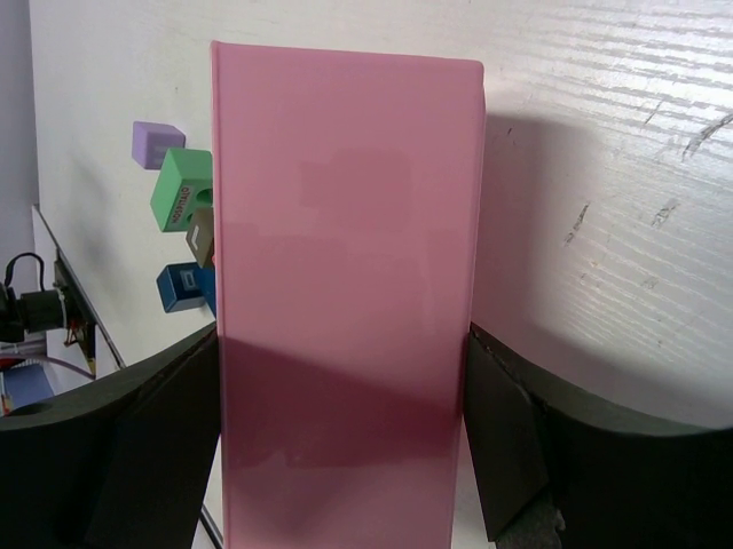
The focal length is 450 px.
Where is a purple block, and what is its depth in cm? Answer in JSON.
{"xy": [154, 137], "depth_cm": 33.6}
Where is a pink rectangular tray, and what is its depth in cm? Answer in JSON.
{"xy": [347, 153], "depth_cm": 11.3}
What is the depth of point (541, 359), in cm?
16.2
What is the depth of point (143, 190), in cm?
43.2
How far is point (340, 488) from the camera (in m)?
0.129
